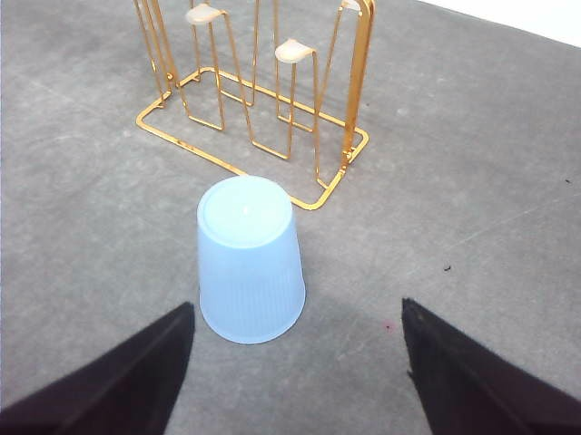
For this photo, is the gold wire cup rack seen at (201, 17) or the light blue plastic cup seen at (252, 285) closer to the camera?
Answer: the light blue plastic cup
